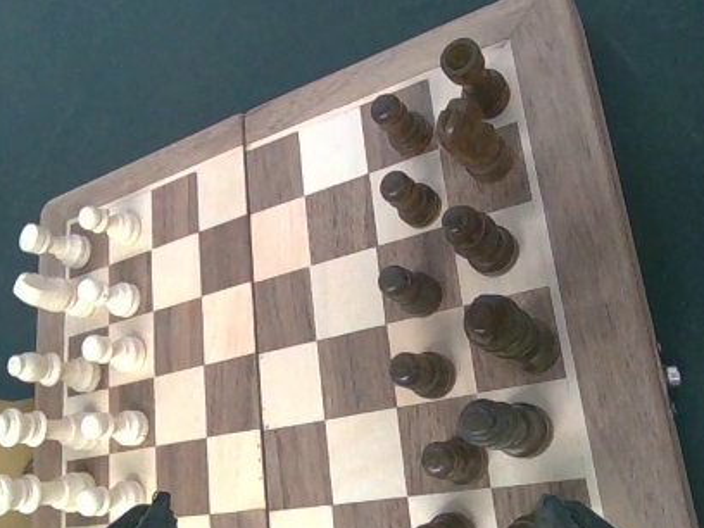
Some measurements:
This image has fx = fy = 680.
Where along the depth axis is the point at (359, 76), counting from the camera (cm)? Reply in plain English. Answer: In this image, the depth of the point at (359, 76) is roughly 28.1 cm.
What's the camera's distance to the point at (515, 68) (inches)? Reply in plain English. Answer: Relative to the camera, the point at (515, 68) sits at a depth of 9.8 in.
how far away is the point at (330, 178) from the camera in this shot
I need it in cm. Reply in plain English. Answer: In camera coordinates, the point at (330, 178) has a depth of 27.5 cm.
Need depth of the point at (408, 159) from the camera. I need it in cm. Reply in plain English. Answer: Looking through the camera, the point at (408, 159) is about 26.0 cm away.
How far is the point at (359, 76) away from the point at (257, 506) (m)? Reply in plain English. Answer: The direct distance between the point at (359, 76) and the point at (257, 506) works out to 0.176 m.
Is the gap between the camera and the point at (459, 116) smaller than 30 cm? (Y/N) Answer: Y.
